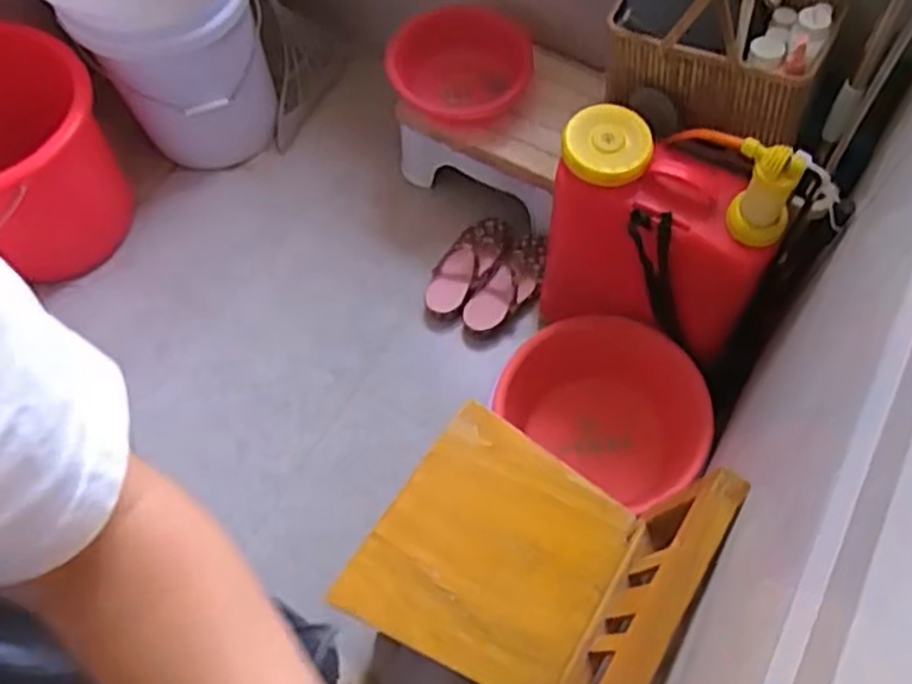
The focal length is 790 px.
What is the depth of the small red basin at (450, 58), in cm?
137.4
